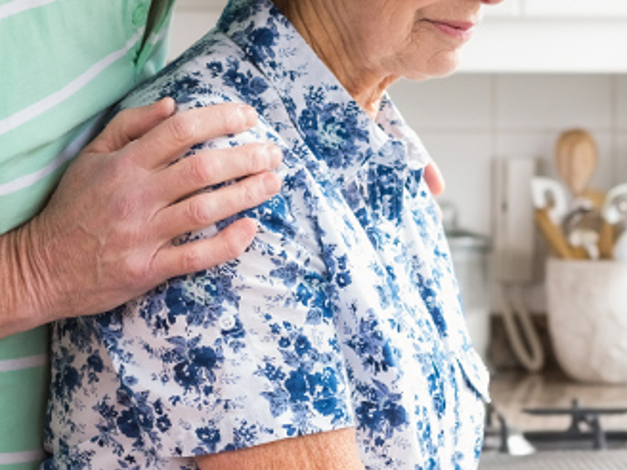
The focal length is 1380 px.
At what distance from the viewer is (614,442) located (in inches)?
73.5

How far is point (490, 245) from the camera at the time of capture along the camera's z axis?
93.6 inches

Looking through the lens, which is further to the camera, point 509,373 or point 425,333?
point 509,373

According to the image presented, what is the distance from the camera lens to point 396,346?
896 millimetres

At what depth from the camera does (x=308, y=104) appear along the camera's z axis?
963mm

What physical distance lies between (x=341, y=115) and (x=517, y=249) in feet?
5.40

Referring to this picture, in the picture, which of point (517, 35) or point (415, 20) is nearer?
point (415, 20)

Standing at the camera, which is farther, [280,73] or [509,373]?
[509,373]

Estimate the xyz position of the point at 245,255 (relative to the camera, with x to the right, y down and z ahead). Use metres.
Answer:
(-0.04, 0.01, 0.85)

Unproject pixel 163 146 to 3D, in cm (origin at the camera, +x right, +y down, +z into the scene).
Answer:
(-9, -5, 84)

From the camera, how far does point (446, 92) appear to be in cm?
256

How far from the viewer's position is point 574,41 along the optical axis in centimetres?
231

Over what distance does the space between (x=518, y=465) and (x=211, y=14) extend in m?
1.01

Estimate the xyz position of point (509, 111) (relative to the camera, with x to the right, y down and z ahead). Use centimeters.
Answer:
(36, -23, 257)

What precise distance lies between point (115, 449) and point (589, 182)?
1.80 meters

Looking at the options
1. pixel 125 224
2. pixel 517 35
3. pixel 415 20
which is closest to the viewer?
pixel 125 224

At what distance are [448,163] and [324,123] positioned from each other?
1.62 meters

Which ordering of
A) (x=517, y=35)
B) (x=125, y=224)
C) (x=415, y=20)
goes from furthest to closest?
(x=517, y=35) > (x=415, y=20) > (x=125, y=224)

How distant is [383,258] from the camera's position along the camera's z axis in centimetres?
96

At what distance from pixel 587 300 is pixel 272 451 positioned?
1.55m

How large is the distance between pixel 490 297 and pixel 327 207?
1.61m

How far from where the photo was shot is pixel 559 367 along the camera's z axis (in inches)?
97.1

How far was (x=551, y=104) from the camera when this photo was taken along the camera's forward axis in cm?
257
